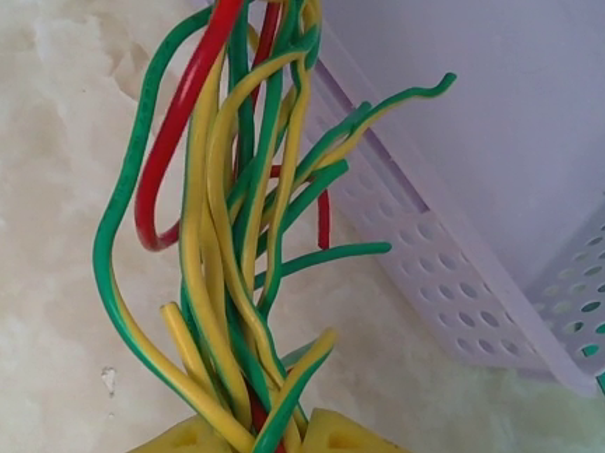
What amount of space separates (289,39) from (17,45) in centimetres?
17.8

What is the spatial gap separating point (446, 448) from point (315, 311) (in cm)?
9.3

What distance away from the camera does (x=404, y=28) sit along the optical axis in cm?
31.0

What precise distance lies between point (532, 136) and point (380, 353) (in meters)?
0.16

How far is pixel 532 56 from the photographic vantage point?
0.34 m

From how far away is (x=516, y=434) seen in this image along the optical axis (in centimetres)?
28.5

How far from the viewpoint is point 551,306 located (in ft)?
0.89

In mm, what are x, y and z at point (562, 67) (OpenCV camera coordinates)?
(161, -99, 353)

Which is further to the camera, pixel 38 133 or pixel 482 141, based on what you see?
pixel 482 141

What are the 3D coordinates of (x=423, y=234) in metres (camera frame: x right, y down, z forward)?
(0.047, 0.003, 0.220)

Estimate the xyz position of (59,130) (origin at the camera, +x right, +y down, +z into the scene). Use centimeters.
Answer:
(-10.3, -4.1, 22.7)

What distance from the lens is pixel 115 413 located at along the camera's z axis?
21.3 cm

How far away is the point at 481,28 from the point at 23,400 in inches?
12.18

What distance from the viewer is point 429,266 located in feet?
0.77

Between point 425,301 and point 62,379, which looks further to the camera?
point 425,301

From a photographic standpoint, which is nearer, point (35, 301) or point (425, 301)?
point (35, 301)

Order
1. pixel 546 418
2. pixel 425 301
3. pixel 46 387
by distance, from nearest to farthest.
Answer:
pixel 46 387 → pixel 425 301 → pixel 546 418

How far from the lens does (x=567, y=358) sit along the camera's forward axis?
200 mm

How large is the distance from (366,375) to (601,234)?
0.509ft

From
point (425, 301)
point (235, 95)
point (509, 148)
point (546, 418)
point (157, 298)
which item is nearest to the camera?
point (235, 95)

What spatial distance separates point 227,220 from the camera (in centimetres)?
8.9

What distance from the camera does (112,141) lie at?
0.772ft

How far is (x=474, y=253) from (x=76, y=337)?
154mm
